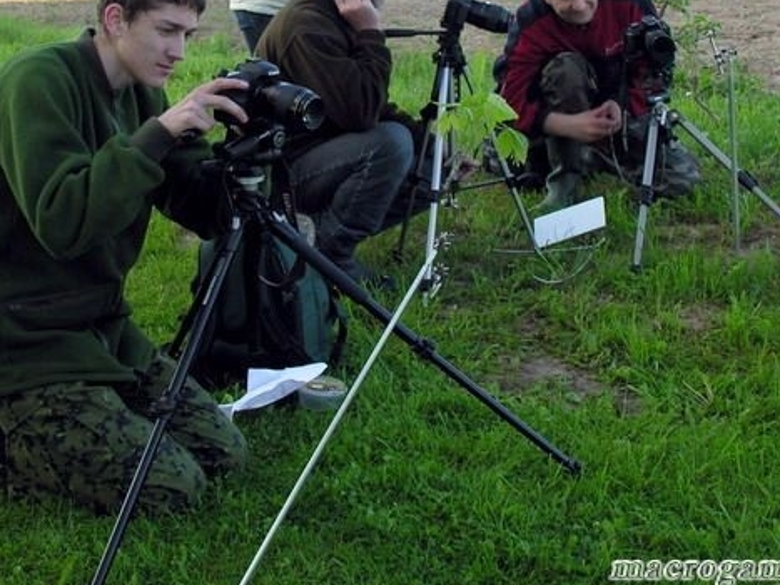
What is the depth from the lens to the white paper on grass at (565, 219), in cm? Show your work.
Edge pixels: (532, 236), (606, 211)
Actual span parallel to the image plane ≈ 29.2 cm
Span in the image = √((606 − 532)² + (236 − 211)²) = 78 px
Focal length ≈ 1210 px
Distance from the camera = focal length × actual span ÷ span in the image = 1210 × 29.2 ÷ 78 = 453.0 cm
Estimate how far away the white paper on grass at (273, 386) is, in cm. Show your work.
Edge pixels: (220, 405), (317, 378)
Actual span parallel to the image plane ≈ 28.8 cm
Span in the image = √((317 − 220)² + (405 − 378)²) = 101 px
Distance from the camera = focal length × actual span ÷ span in the image = 1210 × 28.8 ÷ 101 = 345.0 cm
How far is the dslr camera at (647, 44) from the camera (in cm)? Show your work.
Edge pixels: (653, 16), (653, 72)
Actual span parallel to the image plane ≈ 20.5 cm
Span in the image = 72 − 16 = 56 px
Distance from the camera = focal length × actual span ÷ span in the image = 1210 × 20.5 ÷ 56 = 442.9 cm
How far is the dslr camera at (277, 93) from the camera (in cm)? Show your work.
Edge pixels: (224, 70), (313, 132)
Actual span parallel to the image plane ≈ 25.9 cm
Span in the image = √((313 − 224)² + (132 − 70)²) = 108 px
Distance from the camera = focal length × actual span ÷ span in the image = 1210 × 25.9 ÷ 108 = 290.2 cm
